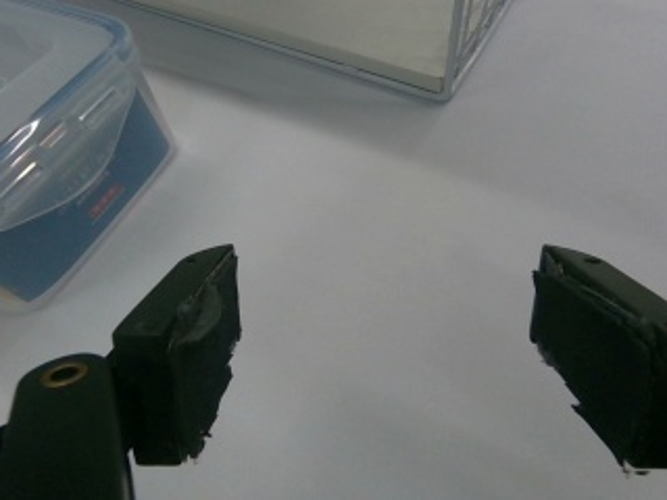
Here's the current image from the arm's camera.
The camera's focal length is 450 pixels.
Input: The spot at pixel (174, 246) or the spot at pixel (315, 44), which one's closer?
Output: the spot at pixel (174, 246)
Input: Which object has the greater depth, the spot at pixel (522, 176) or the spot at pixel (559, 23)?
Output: the spot at pixel (559, 23)
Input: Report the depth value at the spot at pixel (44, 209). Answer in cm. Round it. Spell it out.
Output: seventeen centimetres
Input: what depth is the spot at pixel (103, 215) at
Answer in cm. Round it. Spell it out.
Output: twenty-one centimetres
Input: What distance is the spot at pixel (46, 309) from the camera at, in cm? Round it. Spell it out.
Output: twenty centimetres
